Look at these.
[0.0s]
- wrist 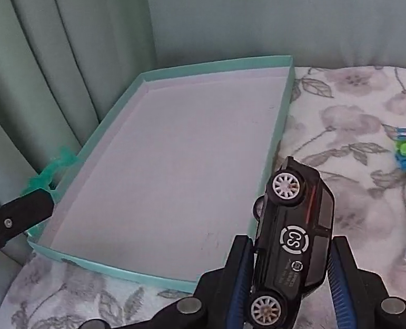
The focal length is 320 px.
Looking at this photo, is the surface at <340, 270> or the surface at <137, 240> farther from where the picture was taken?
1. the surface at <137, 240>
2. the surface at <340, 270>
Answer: 1. the surface at <137, 240>
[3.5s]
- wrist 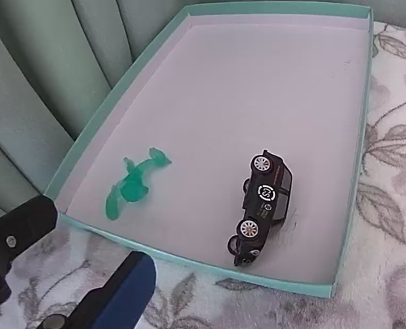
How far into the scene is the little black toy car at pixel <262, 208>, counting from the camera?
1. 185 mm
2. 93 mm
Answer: 1. 185 mm
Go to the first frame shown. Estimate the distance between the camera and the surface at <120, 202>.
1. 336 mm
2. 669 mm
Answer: 1. 336 mm
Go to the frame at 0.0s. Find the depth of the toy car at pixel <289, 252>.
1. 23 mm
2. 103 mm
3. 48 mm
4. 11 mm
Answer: 2. 103 mm
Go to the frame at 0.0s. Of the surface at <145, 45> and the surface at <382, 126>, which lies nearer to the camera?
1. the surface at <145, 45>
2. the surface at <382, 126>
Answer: 2. the surface at <382, 126>
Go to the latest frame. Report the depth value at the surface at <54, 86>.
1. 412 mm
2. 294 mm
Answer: 2. 294 mm
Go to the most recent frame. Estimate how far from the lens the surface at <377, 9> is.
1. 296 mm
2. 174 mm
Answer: 1. 296 mm
